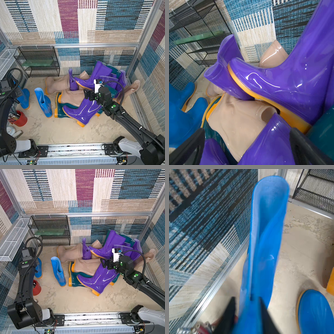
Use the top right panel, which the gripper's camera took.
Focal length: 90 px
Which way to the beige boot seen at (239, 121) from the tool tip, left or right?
left
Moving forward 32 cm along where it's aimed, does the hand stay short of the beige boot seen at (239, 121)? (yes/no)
no
